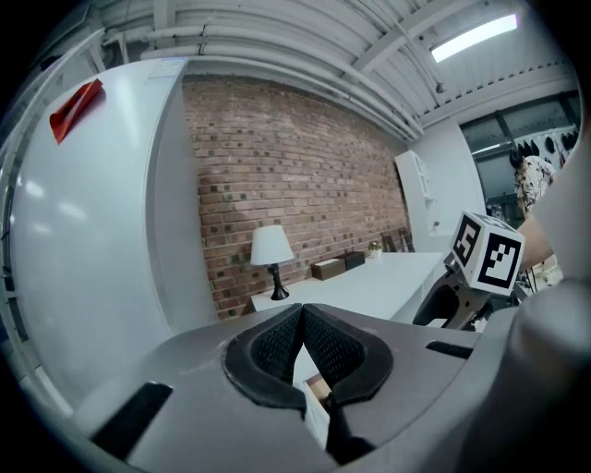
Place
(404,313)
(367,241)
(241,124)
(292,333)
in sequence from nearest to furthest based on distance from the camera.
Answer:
(292,333) < (404,313) < (241,124) < (367,241)

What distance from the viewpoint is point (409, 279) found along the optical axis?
22.70 inches

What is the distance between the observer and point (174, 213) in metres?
0.254

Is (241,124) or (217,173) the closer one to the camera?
(217,173)

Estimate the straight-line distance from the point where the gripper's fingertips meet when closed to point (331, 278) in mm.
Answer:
768

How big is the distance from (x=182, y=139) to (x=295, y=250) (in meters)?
0.771

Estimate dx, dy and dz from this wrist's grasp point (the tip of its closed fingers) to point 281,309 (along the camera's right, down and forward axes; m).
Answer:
(-0.021, 0.000, -0.015)

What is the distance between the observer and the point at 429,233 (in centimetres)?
137.0

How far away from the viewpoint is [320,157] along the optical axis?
102.9 cm

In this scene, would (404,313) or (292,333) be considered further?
(404,313)

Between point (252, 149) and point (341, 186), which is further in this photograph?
point (341, 186)

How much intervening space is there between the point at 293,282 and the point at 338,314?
2.659ft

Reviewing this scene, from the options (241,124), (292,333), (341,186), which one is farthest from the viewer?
(341,186)

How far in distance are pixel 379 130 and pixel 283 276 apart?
229.5 centimetres

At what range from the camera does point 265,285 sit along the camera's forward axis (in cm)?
77.6

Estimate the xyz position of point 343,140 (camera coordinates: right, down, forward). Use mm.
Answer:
(440, -933, 1178)

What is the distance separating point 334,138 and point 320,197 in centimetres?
66.1

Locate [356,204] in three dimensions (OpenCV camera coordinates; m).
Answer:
(0.513, -0.282, 1.171)

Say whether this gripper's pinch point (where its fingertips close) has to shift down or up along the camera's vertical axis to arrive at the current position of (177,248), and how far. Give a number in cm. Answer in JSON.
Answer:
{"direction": "up", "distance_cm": 2.5}

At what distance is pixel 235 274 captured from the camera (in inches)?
27.91

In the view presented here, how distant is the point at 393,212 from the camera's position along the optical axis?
58.16 inches

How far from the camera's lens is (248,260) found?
0.747m

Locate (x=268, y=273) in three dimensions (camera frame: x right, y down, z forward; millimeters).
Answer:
(-178, 219, 791)

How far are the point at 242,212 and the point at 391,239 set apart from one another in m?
1.324

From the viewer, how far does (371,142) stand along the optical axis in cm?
141.3

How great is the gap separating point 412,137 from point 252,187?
293.8 cm

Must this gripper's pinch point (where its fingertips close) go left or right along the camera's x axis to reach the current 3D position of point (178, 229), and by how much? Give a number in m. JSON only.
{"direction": "left", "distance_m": 0.301}
